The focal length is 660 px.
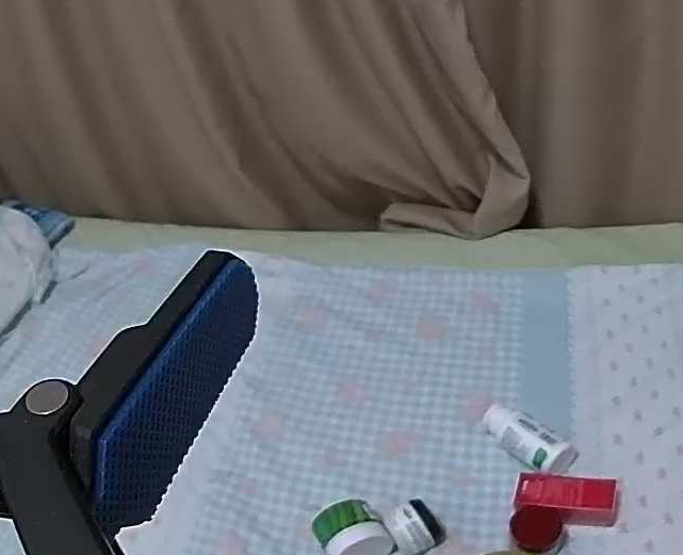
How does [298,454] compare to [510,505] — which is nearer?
[510,505]

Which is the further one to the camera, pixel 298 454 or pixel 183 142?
pixel 183 142

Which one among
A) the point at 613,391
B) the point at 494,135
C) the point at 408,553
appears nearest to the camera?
the point at 408,553

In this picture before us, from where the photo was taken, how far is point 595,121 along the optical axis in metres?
0.990

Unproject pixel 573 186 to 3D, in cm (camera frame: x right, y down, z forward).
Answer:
(39.5, -15.0, 107.0)

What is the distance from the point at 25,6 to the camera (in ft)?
3.885

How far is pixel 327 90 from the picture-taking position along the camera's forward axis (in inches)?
41.77

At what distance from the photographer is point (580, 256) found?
102.1 centimetres

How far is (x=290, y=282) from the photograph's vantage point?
1.120m

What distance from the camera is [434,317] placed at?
0.985m

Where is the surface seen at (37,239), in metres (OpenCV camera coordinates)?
(-0.625, -0.034, 1.253)

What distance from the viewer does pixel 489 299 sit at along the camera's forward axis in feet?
3.236

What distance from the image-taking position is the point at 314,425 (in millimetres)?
869

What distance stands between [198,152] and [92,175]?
31.7cm

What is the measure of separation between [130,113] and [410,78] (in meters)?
0.624

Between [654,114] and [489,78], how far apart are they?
28.2 centimetres

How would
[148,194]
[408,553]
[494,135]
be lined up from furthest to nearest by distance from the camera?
[148,194] → [494,135] → [408,553]

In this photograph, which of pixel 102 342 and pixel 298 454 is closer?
pixel 298 454

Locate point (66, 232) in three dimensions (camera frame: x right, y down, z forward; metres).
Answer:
(-0.616, -0.058, 1.384)

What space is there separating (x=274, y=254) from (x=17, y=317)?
0.527 meters

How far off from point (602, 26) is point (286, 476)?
790 mm

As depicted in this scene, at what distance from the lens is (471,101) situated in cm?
95.7

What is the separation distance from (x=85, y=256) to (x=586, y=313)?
37.96 inches
